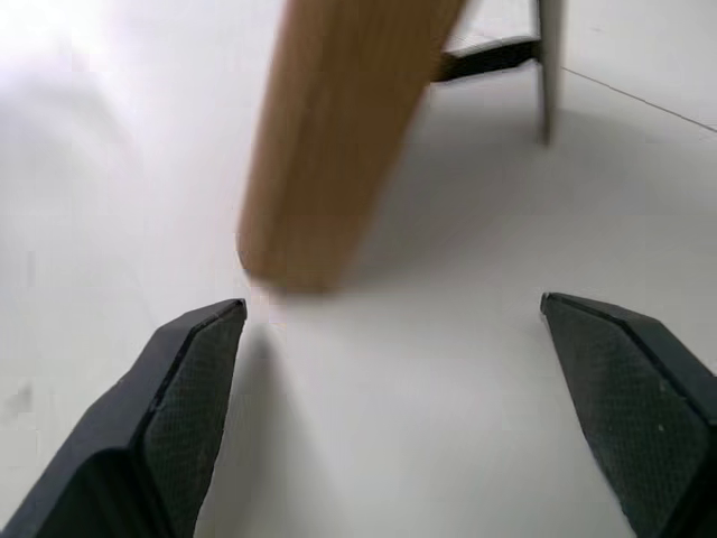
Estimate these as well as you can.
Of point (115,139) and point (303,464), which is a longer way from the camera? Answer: point (115,139)
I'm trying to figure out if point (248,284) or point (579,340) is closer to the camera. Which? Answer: point (579,340)
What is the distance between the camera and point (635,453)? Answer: around 7.0cm
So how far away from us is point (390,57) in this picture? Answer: around 7.6cm
